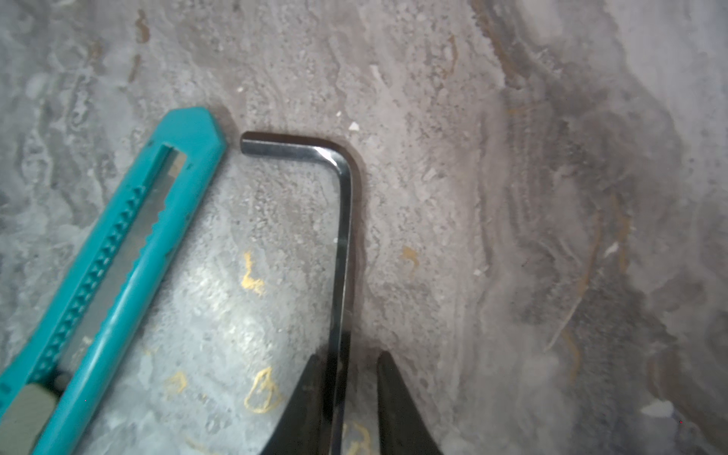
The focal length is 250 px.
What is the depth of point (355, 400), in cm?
9.9
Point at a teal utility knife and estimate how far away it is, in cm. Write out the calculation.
Pixel: (57, 378)
Edge pixels: (73, 264), (147, 307)
Apparent span = sqrt((147 - 73)**2 + (307 - 264)**2) = 86 px
Actual span ~ 2.9 cm
Distance from the camera = focal length * actual span / apparent span = 250 * 2.9 / 86 = 8.4 cm
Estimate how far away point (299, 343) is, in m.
0.099
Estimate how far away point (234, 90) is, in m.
0.099
